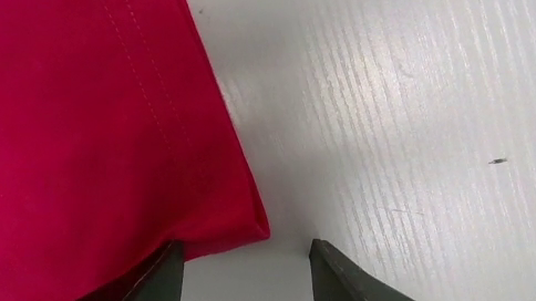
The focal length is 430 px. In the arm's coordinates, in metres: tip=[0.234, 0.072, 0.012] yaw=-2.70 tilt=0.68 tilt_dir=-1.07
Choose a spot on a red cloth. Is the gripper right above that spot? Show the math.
Red cloth: pixel (67, 145)
Where the gripper would land: (243, 246)
Error right in the picture ≈ -0.058 m
Error up in the picture ≈ 0.035 m
Picture right, in the arm's axes = (cos(yaw), sin(yaw)) = (cos(-2.70), sin(-2.70)) = (-0.904, -0.427)
Picture up, in the arm's axes = (-sin(yaw), cos(yaw)) = (0.427, -0.904)
Move = error right × picture right + error up × picture up = -0.058 × (-0.904, -0.427) + 0.035 × (0.427, -0.904) = (0.067, -0.007) m
New position = tip + move = (0.234, 0.072) + (0.067, -0.007) = (0.301, 0.065) m
Length of the move = √(0.067² + (-0.007)²) = 0.067 m
Lined up (within 0.02 m)? 0.067 ≥ 0.02, so no
